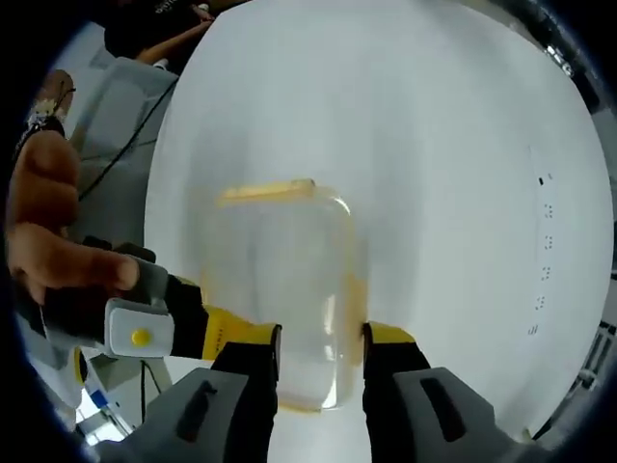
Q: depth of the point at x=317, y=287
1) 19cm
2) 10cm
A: 1
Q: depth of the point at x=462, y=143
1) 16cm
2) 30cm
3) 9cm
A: 1
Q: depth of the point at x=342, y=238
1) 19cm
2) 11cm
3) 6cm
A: 1
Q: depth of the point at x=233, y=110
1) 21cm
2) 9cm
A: 1
